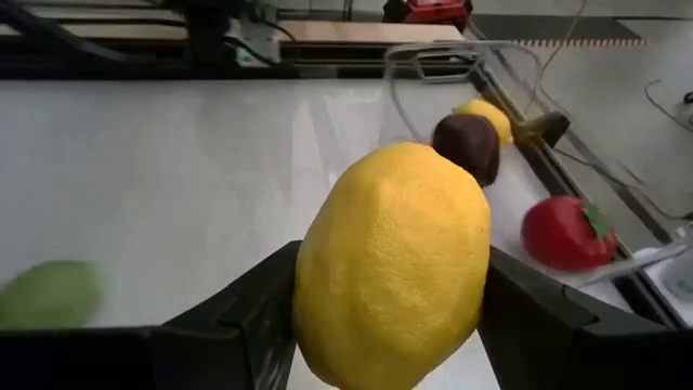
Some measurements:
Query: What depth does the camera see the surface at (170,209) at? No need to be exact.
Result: approximately 31 centimetres
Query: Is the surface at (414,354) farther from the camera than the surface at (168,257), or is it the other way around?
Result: the surface at (168,257)
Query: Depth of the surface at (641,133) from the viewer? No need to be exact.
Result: approximately 191 centimetres
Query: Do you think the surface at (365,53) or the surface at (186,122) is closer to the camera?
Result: the surface at (186,122)
